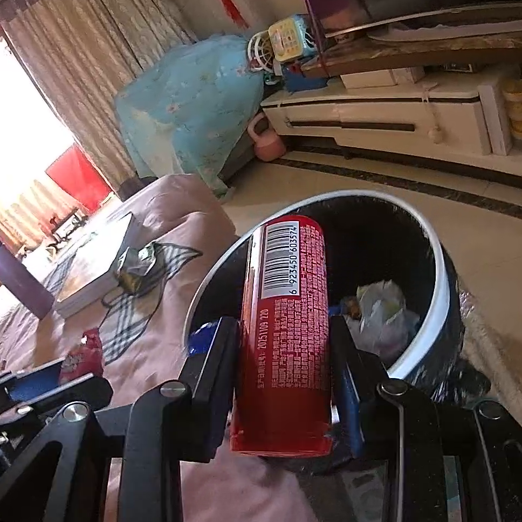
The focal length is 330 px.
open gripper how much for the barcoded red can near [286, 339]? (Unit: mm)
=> 28 millimetres.
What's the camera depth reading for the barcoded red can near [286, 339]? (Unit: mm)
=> 99 millimetres.
